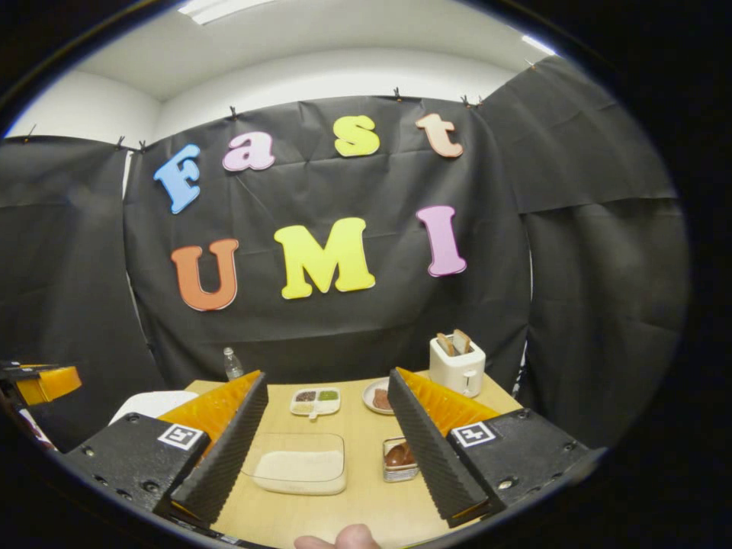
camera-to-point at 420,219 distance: 962 millimetres
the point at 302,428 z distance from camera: 546 millimetres
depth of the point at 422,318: 953 millimetres
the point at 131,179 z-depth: 611 millimetres
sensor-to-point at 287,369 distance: 869 millimetres
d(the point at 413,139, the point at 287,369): 1274 millimetres
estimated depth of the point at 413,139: 970 millimetres
